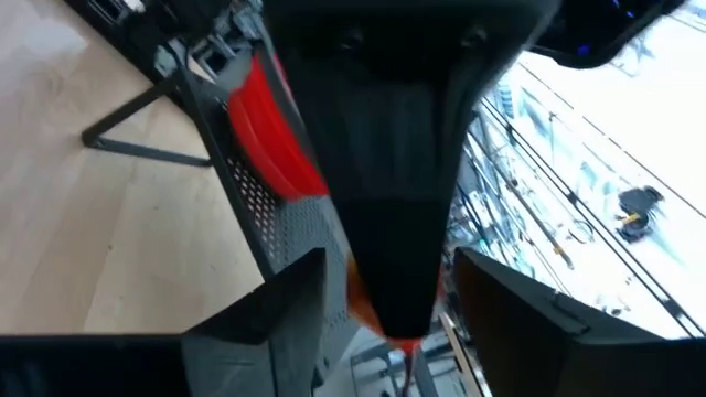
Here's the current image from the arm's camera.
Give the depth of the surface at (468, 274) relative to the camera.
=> It's about 0.094 meters away.
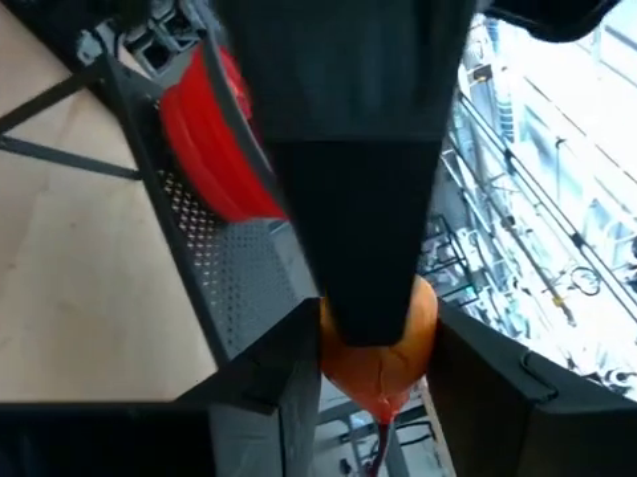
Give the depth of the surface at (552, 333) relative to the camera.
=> It's about 4.304 meters away.
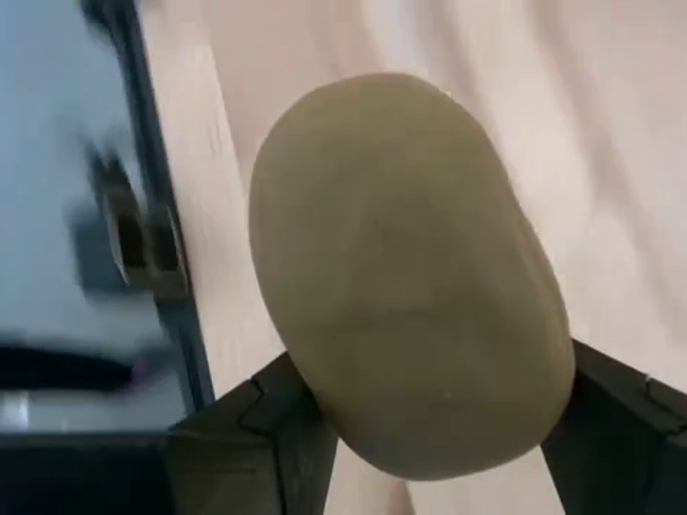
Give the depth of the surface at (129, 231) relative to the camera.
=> It's about 0.238 meters away.
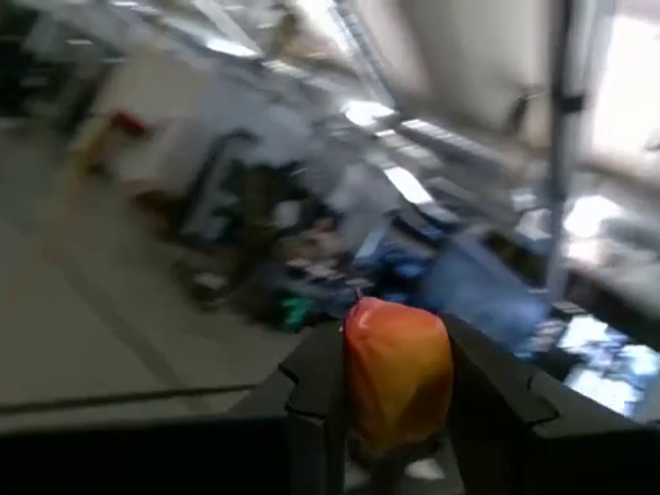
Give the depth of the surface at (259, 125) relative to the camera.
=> It's about 4.997 meters away.
